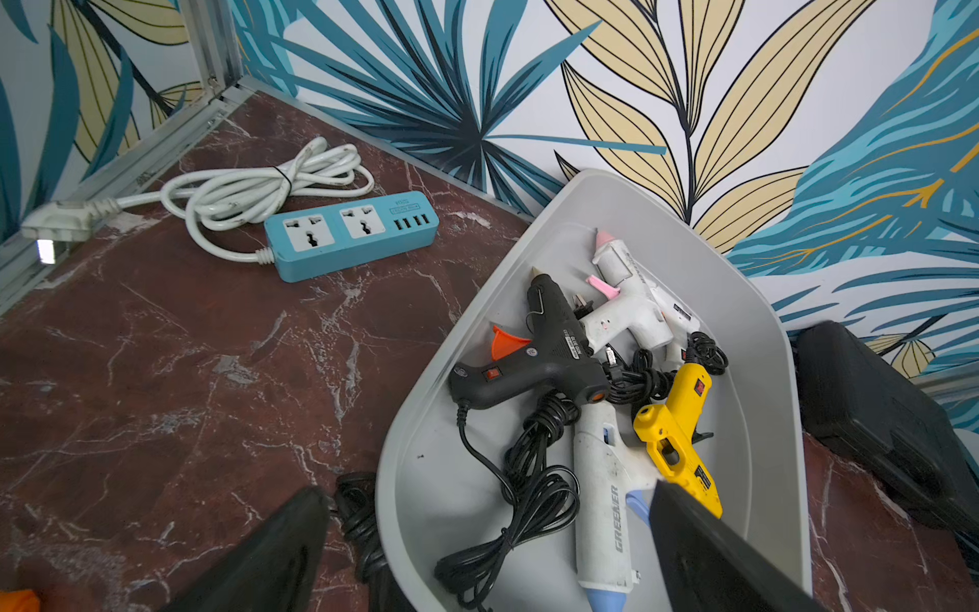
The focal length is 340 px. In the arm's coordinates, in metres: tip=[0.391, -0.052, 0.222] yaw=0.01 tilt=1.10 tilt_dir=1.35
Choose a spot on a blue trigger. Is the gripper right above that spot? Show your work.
Blue trigger: pixel (634, 498)
Spot straight below the gripper: (400, 520)
Offset right in the picture ≈ 0.222 m
Offset up in the picture ≈ 0.023 m
Picture right, in the arm's axes = (cos(yaw), sin(yaw)) = (cos(0.01), sin(0.01)) = (1.000, 0.010)
Picture up, in the arm's axes = (-sin(yaw), cos(yaw)) = (-0.010, 1.000)
Move = offset right * picture right + offset up * picture up = 0.222 * (1.000, 0.010) + 0.023 * (-0.010, 1.000) = (0.222, 0.025) m
Goal = tip + move = (0.391, -0.052) + (0.222, 0.025) = (0.613, -0.027) m
Distance to move = sqrt(0.222^2 + 0.025^2) = 0.223 m
Lined up (within 0.02 m)? 0.223 >= 0.02, so no
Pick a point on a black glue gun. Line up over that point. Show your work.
Black glue gun: pixel (556, 362)
Spot straight below the gripper: (400, 520)
Offset right in the picture ≈ 0.130 m
Offset up in the picture ≈ 0.119 m
Picture right, in the arm's axes = (cos(yaw), sin(yaw)) = (cos(0.01), sin(0.01)) = (1.000, 0.010)
Picture up, in the arm's axes = (-sin(yaw), cos(yaw)) = (-0.010, 1.000)
Move = offset right * picture right + offset up * picture up = 0.130 * (1.000, 0.010) + 0.119 * (-0.010, 1.000) = (0.129, 0.120) m
Goal = tip + move = (0.391, -0.052) + (0.129, 0.120) = (0.520, 0.068) m
Distance to move = sqrt(0.129^2 + 0.120^2) = 0.176 m
Already lined up (within 0.02 m)? 0.176 >= 0.02, so no
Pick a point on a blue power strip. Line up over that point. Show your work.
Blue power strip: pixel (328, 238)
Spot straight below the gripper: (400, 520)
Offset right in the picture ≈ -0.082 m
Offset up in the picture ≈ 0.208 m
Picture right, in the arm's axes = (cos(yaw), sin(yaw)) = (cos(0.01), sin(0.01)) = (1.000, 0.010)
Picture up, in the arm's axes = (-sin(yaw), cos(yaw)) = (-0.010, 1.000)
Move = offset right * picture right + offset up * picture up = -0.082 * (1.000, 0.010) + 0.208 * (-0.010, 1.000) = (-0.084, 0.207) m
Goal = tip + move = (0.391, -0.052) + (-0.084, 0.207) = (0.307, 0.155) m
Distance to move = sqrt((-0.084)^2 + 0.207^2) = 0.223 m
Already lined up (within 0.02 m)? 0.223 >= 0.02, so no
